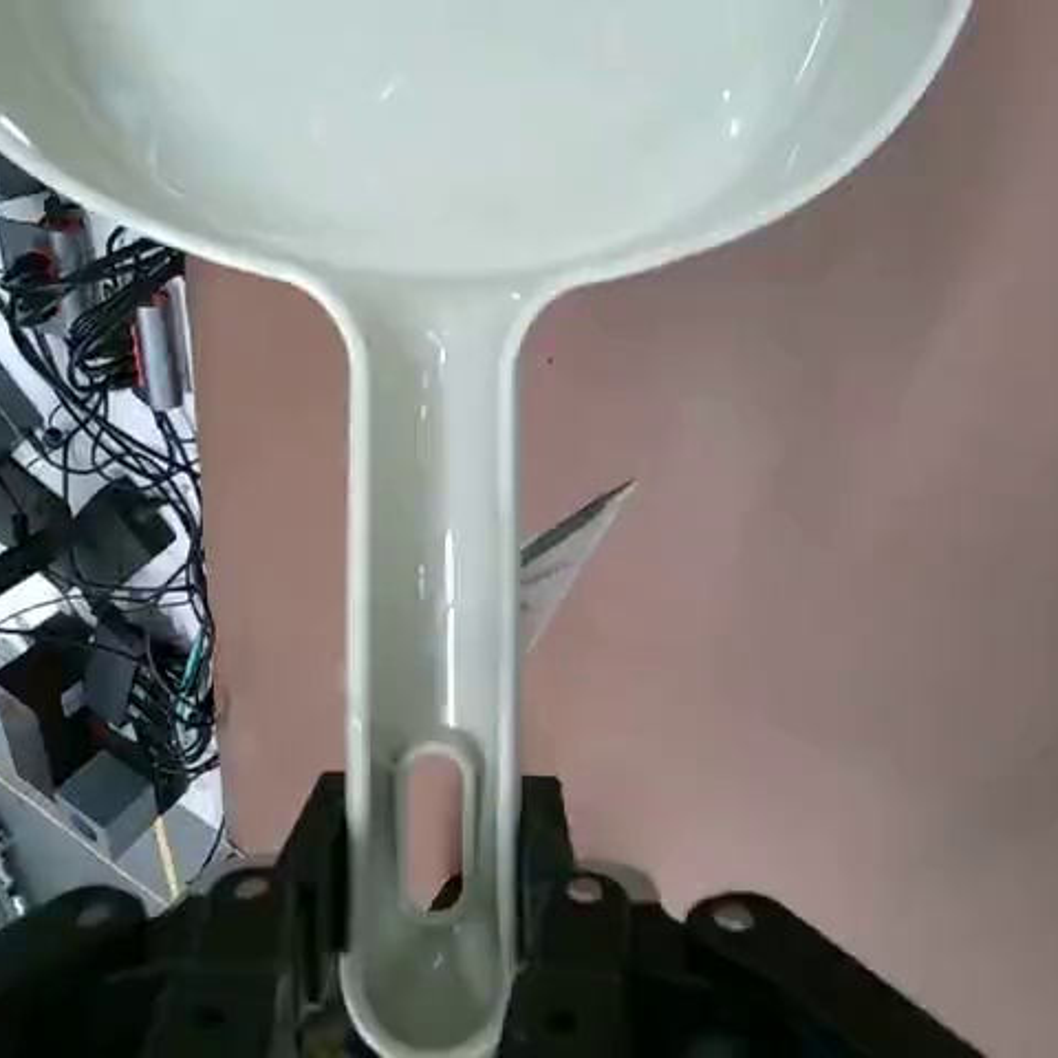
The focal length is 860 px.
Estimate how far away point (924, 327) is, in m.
0.399
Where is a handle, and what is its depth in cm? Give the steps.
Position in the image: (433, 552)
Opposite edges: (349, 672), (516, 672)
Span in pixels = 516 - 349 = 167 px
Physical span ~ 2.8 cm
Depth = focal length * physical span / span in pixels = 860 * 2.8 / 167 = 14.4 cm
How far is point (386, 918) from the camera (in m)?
0.142
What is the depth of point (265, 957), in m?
0.092
